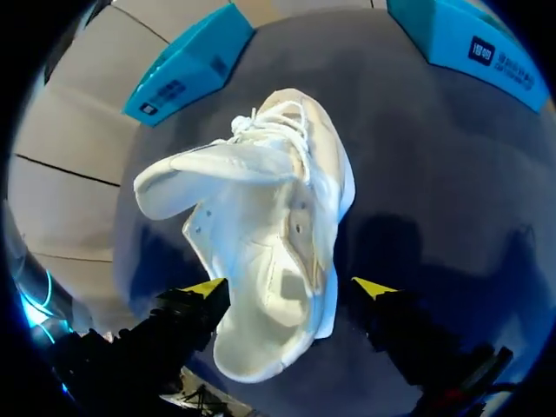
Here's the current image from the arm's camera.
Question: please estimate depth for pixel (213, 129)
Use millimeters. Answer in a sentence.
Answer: From the lens, pixel (213, 129) is about 292mm away.

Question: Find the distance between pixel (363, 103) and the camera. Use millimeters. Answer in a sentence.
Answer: Along the camera's viewing axis, pixel (363, 103) is 195mm out.

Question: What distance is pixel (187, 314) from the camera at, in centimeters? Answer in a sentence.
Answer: From the lens, pixel (187, 314) is about 5.8cm away.

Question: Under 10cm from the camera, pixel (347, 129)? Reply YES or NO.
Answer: NO

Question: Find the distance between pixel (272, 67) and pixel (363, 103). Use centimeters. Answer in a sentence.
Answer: The distance of pixel (272, 67) from pixel (363, 103) is about 20.3cm.

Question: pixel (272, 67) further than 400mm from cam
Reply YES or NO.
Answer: NO

